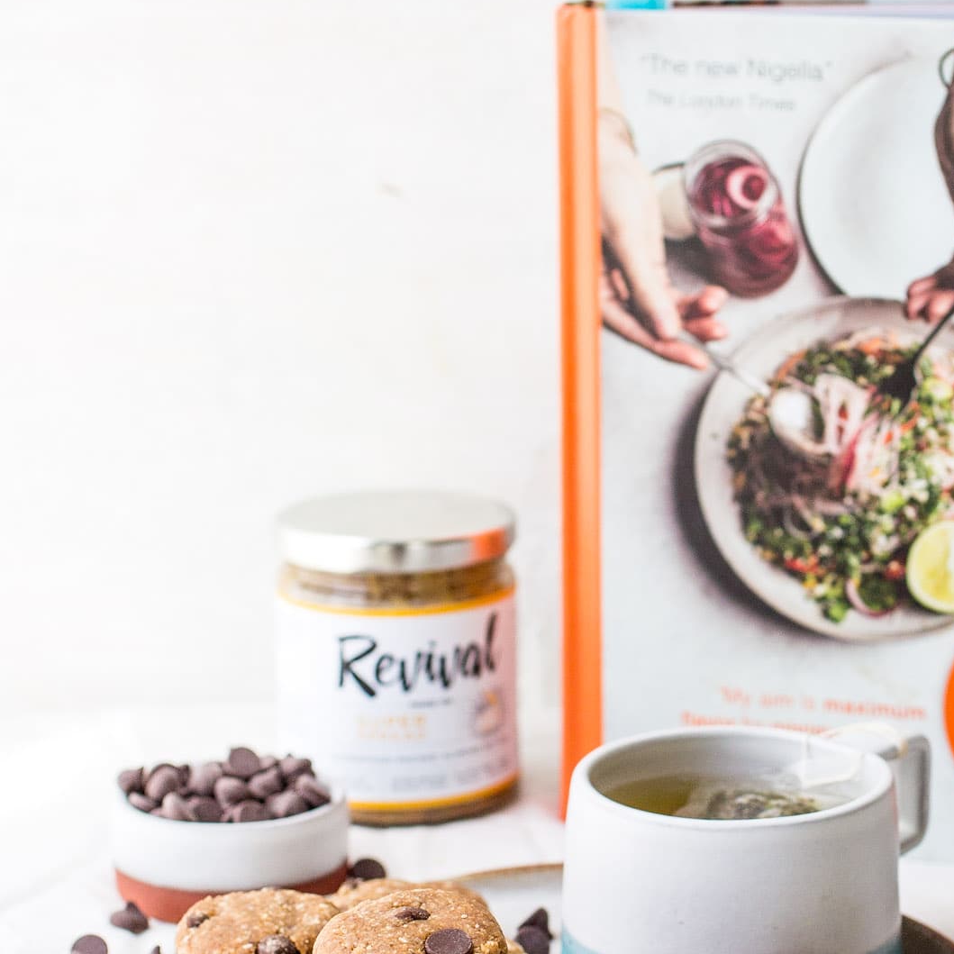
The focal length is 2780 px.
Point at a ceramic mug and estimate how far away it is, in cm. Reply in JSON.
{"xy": [738, 868], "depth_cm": 67.9}
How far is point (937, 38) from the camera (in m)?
0.81
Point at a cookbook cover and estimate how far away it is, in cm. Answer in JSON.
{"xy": [912, 396], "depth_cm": 82.2}
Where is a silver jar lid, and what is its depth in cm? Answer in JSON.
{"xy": [395, 531], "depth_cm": 85.1}
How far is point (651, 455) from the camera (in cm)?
83.9
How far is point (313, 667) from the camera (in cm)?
84.5
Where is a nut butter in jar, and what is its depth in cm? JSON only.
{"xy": [399, 650], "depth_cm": 84.1}
